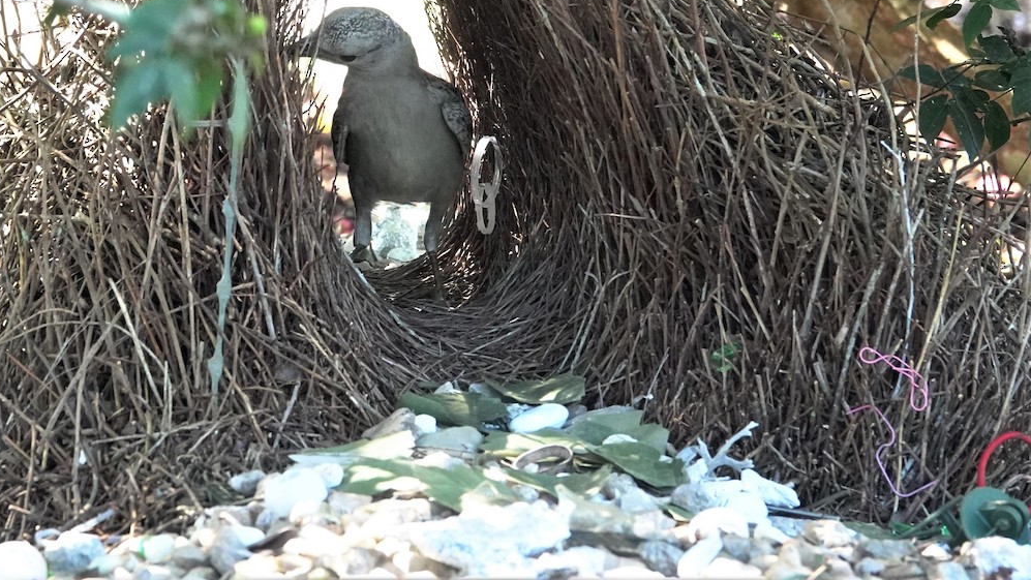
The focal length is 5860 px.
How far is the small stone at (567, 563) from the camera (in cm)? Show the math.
Opposite edges: (531, 566), (611, 559)
Real size ~ 5.4 cm
Apparent size = sqrt((611 - 531)**2 + (566 - 559)**2) = 80 px
Depth = focal length * real size / apparent size = 5860 * 5.4 / 80 = 395.6 cm
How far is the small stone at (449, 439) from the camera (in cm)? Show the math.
Opposite edges: (416, 443), (483, 440)
Real size ~ 5.1 cm
Apparent size = sqrt((483 - 416)**2 + (443 - 440)**2) = 67 px
Depth = focal length * real size / apparent size = 5860 * 5.1 / 67 = 446.1 cm
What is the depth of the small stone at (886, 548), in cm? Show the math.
Opposite edges: (858, 548), (913, 551)
Real size ~ 4.1 cm
Apparent size = sqrt((913 - 858)**2 + (551 - 548)**2) = 55 px
Depth = focal length * real size / apparent size = 5860 * 4.1 / 55 = 436.8 cm
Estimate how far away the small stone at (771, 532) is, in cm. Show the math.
Opposite edges: (752, 529), (791, 539)
Real size ~ 3.0 cm
Apparent size = sqrt((791 - 752)**2 + (539 - 529)**2) = 40 px
Depth = focal length * real size / apparent size = 5860 * 3.0 / 40 = 439.5 cm
